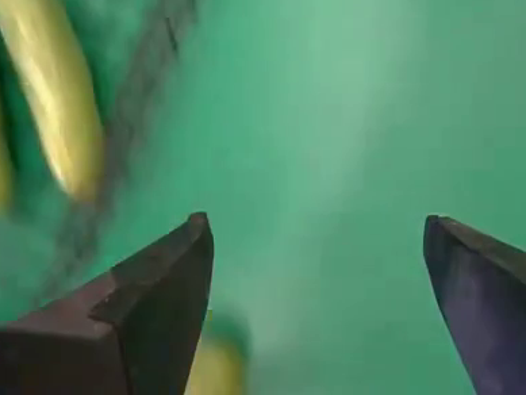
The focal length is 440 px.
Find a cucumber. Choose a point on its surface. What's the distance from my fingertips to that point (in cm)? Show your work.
Where the fingertips would meet: at (321, 233), depth ≈ 11.0 cm
Cucumber: at (50, 64), depth ≈ 26.3 cm
Ahead = object depth - fingertip depth = 26.3 - 11.0 = 15.3 cm
Right of the fingertips ≈ -14.9 cm
Down from the fingertips ≈ -7.5 cm
Total distance = √(ahead² + right² + down²) = √(15.3² + (-14.9)² + (-7.5)²) = 22.6 cm
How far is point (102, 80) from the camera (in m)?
0.303
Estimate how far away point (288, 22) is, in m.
0.305
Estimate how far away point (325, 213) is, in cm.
30.4
